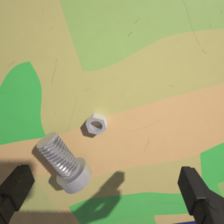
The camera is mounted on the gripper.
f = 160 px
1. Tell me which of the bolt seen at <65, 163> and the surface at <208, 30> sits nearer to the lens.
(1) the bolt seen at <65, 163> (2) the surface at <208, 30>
(2) the surface at <208, 30>
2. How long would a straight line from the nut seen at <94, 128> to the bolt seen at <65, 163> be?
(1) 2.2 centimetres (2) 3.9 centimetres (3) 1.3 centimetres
(2) 3.9 centimetres
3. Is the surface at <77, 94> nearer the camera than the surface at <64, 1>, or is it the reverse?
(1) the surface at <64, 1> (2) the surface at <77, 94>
(1) the surface at <64, 1>
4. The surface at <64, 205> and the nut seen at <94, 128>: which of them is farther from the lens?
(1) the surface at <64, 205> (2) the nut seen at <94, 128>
(1) the surface at <64, 205>
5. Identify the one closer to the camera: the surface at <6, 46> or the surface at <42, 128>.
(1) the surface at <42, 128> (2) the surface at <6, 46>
(2) the surface at <6, 46>
